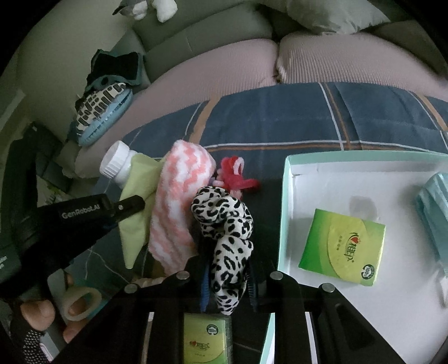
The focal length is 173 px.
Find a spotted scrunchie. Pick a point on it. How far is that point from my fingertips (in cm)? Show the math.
Where the fingertips would meet: pixel (228, 244), depth: about 12.9 cm
Spotted scrunchie: pixel (224, 218), depth: about 11.6 cm
Ahead = object depth - fingertip depth = 11.6 - 12.9 = -1.3 cm
Right of the fingertips: about -0.3 cm
Down from the fingertips: about -2.2 cm
Total distance = sqrt(ahead^2 + right^2 + down^2) = sqrt((-1.3)^2 + (-0.3)^2 + (-2.2)^2) = 2.6 cm
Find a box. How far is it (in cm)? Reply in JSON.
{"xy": [288, 173], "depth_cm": 14.0}
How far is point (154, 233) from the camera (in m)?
0.15
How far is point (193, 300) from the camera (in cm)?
6.5
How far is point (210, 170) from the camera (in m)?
0.17
